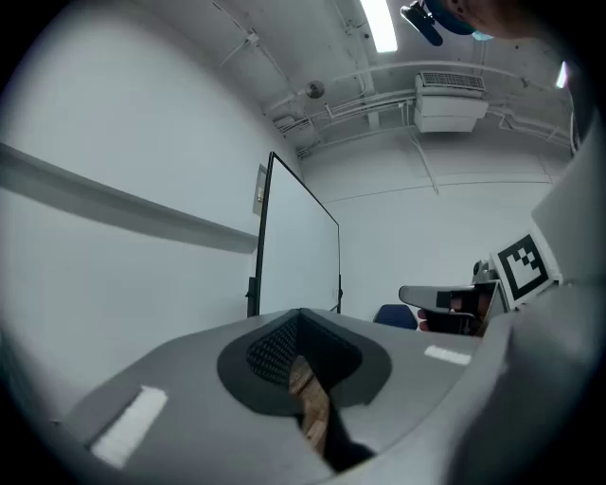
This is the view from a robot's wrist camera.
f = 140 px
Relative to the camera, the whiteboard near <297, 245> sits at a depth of 2.5 feet.
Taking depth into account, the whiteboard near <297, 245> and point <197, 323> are 3.0 feet apart.
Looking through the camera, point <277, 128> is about 5.5 feet away.
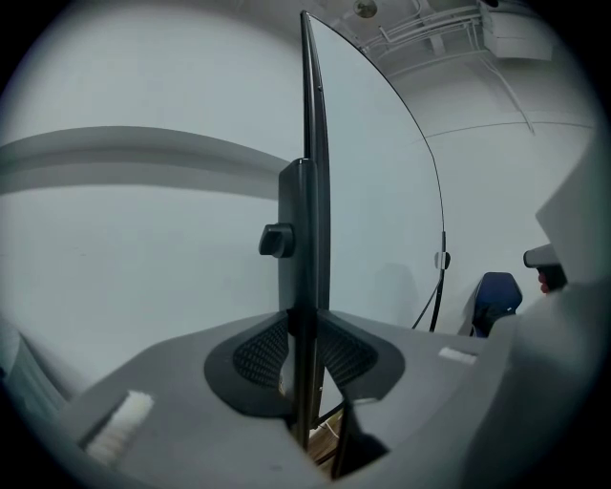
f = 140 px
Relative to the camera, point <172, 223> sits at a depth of 1.4 feet.
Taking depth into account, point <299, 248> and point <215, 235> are 1.9 feet apart.
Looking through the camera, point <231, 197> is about 2.0 feet away.
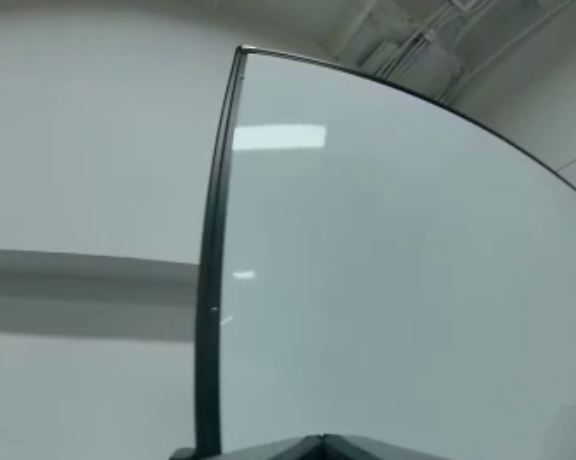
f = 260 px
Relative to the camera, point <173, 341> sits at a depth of 2.0 feet.
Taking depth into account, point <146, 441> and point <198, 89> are 3.5 feet apart.
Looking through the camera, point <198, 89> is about 3.0 feet away.
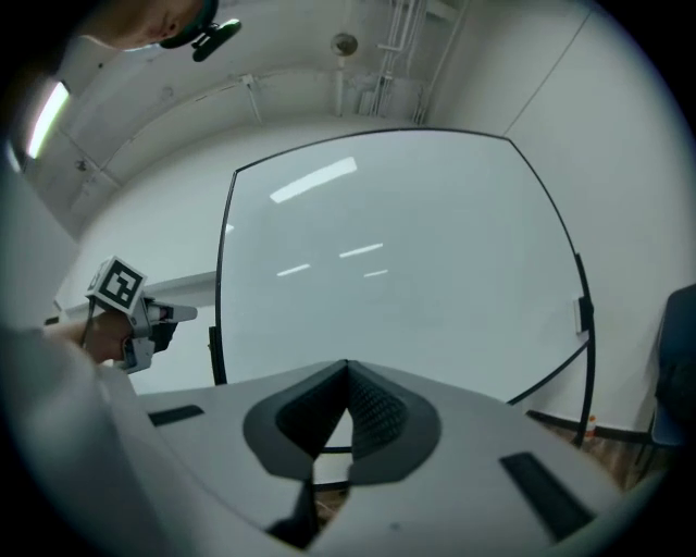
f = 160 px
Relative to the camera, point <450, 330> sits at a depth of 1.0 feet.
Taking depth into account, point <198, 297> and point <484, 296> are 4.3 feet apart.
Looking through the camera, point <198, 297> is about 2.6 feet away.
